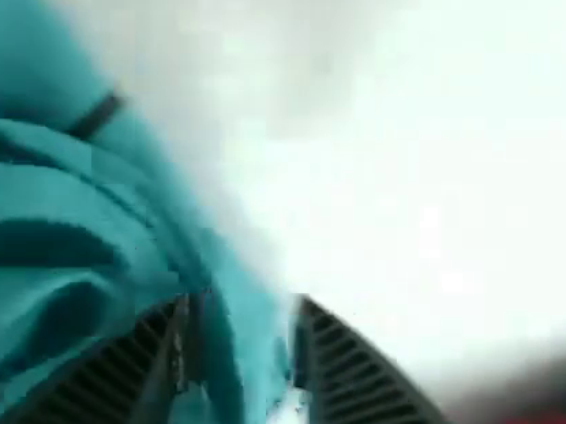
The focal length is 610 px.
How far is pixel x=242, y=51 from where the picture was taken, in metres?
Around 0.142 metres.
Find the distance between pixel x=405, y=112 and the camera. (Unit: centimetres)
Around 15.2 centimetres.
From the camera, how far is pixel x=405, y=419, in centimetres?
Around 9.4 centimetres.
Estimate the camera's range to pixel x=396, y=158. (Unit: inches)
Around 6.2 inches.
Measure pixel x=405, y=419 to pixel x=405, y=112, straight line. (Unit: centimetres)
Around 8.1 centimetres.
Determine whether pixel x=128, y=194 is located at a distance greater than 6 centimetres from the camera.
Yes.
